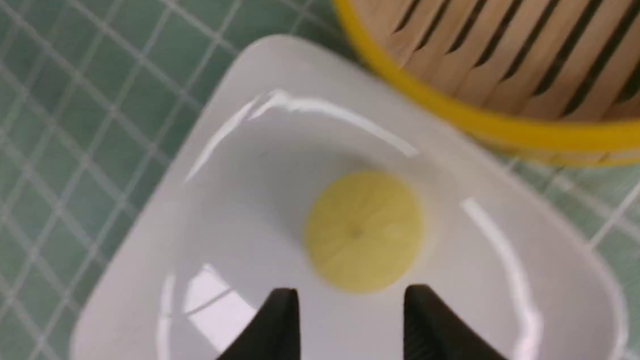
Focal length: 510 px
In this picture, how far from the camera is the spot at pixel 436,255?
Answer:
The camera is 244 mm from the spot at pixel 436,255.
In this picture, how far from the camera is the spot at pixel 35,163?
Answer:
The camera is 415 mm from the spot at pixel 35,163.
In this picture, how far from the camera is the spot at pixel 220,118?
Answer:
The camera is 296 mm from the spot at pixel 220,118.
